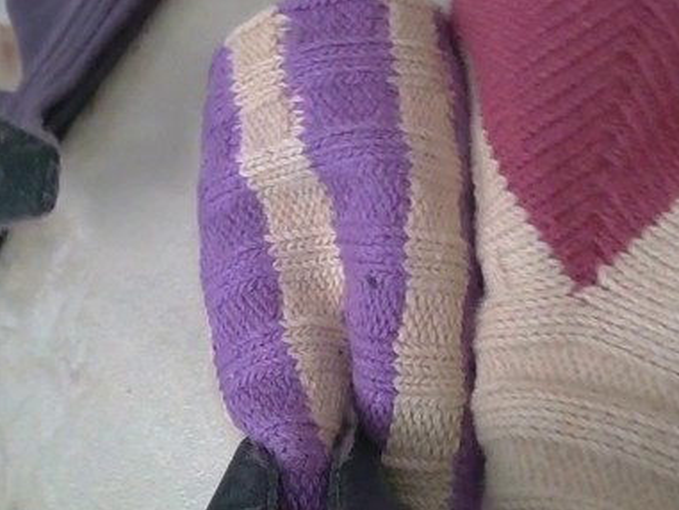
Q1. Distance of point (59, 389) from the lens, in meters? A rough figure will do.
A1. Estimated at 0.19 meters.

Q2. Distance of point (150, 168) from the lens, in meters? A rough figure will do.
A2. Estimated at 0.20 meters.

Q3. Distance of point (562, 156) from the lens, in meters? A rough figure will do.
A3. Estimated at 0.08 meters.

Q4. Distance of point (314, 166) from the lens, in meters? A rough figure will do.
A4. Estimated at 0.09 meters.

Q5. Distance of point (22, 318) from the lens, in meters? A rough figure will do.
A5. Estimated at 0.23 meters.

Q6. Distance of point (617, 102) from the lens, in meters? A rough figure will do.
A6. Estimated at 0.08 meters.

